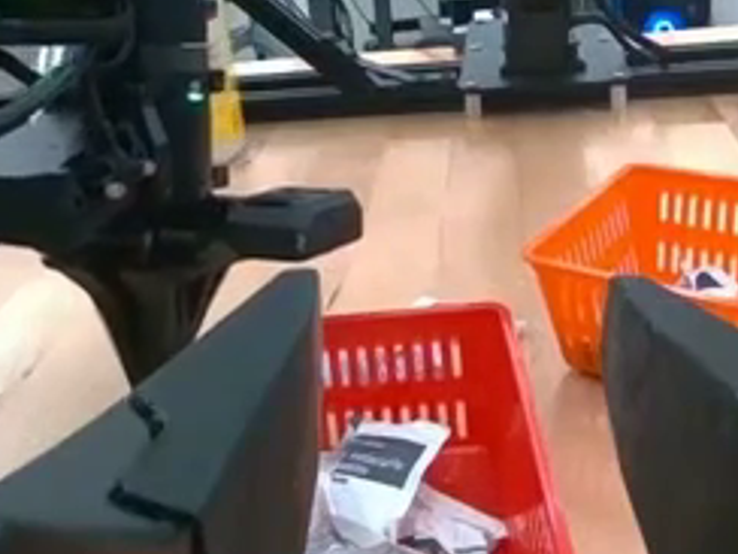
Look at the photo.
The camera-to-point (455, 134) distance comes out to 74.6 cm.
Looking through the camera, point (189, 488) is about 6.5 cm away.
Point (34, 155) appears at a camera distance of 34.6 cm.
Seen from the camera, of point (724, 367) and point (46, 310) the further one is point (46, 310).
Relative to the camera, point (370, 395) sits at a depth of 38.6 cm.
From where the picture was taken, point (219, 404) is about 7.6 cm away.
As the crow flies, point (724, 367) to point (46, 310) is 52.3 cm.
